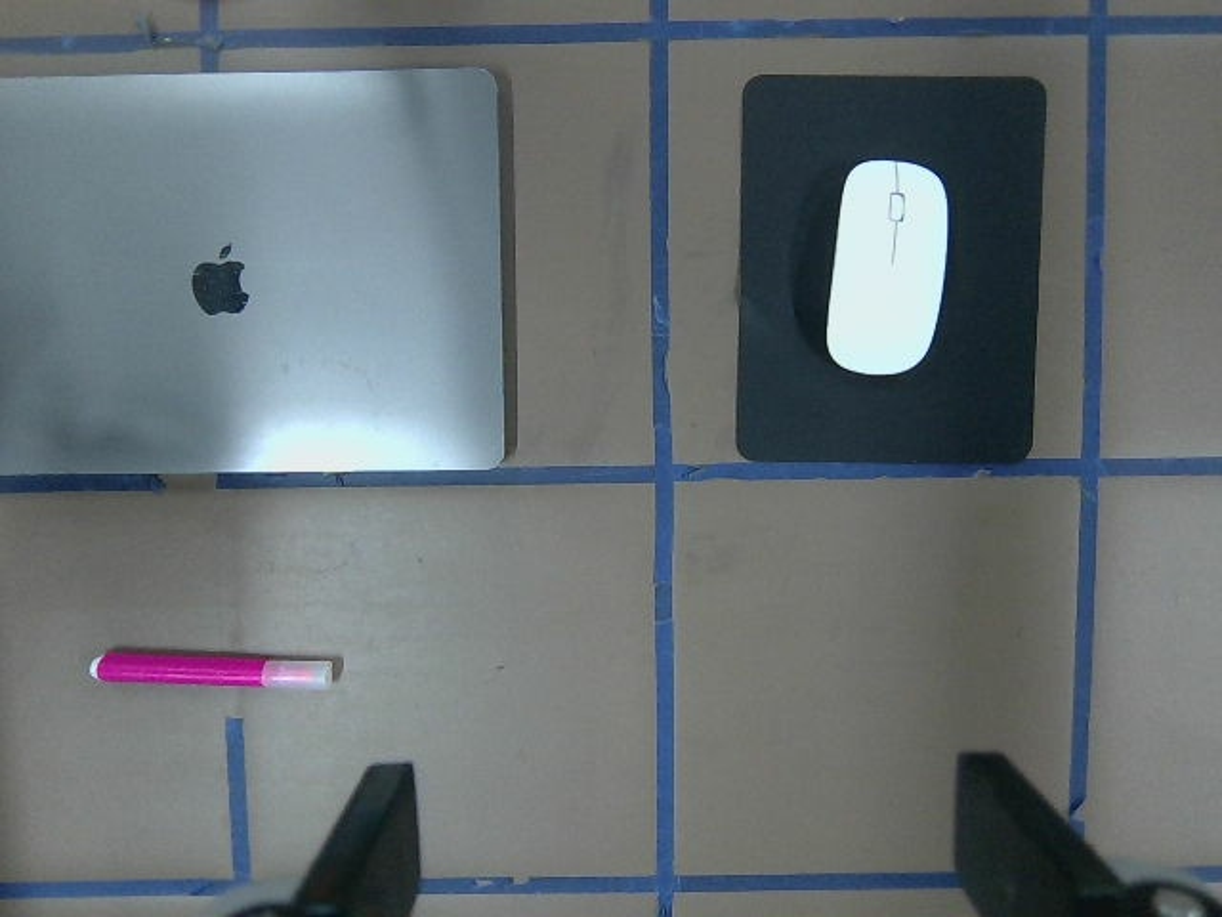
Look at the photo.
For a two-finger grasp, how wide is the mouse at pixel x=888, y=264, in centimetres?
About 5.9 cm.

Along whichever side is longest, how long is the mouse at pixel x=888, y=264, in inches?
About 4.4 in.

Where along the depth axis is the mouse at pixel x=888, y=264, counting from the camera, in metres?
About 0.468 m.

